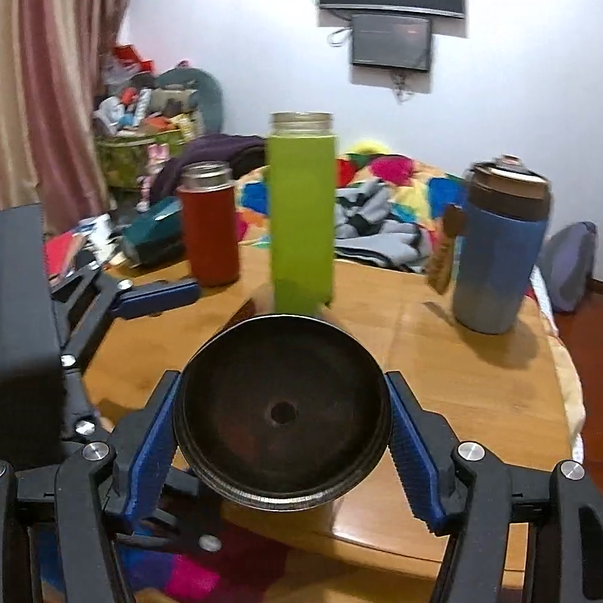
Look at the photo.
Towing the green bottle @ (302,214) and the long black cup away from the lens together, is the long black cup the trailing one?
a: yes b: no
Answer:
a
If we cropped this photo down to only its left half, would the blue tumbler still be in it?
a: no b: yes
Answer:
a
Between the blue tumbler and the image centre, which has the smaller pixel x-coordinate, the object or the centre?
a: the centre b: the object
Answer:
a
With two side-by-side cameras at this spot, which would have the bigger pixel offset between views: the red flask or the long black cup?
a: the long black cup b: the red flask
Answer:
a
After turning the printed photo 180 degrees, which side of the red flask is the green bottle @ (302,214) on, left or right?
a: right b: left
Answer:
b
Reading this photo left to right like a line of text, which comes first, the green bottle @ (302,214) or the red flask?
a: the red flask b: the green bottle
Answer:
a
